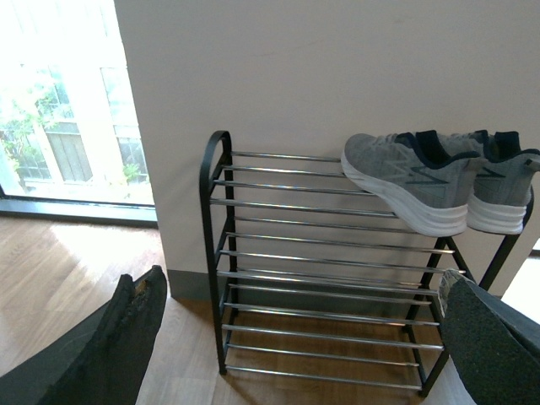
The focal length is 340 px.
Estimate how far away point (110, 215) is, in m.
1.293
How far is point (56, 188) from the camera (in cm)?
140.1
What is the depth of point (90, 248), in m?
1.155
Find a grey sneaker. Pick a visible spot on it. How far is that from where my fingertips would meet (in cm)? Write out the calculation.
Where the fingertips would meet: pixel (299, 278), depth ≈ 10.2 cm
Grey sneaker: pixel (424, 183), depth ≈ 41.0 cm
Forward = object depth − fingertip depth = 41.0 − 10.2 = 30.8 cm
Right of the fingertips ≈ 18.1 cm
Down from the fingertips ≈ -5.1 cm
Distance = √(forward² + right² + down²) = √(30.8² + 18.1² + (-5.1)²) = 36.1 cm
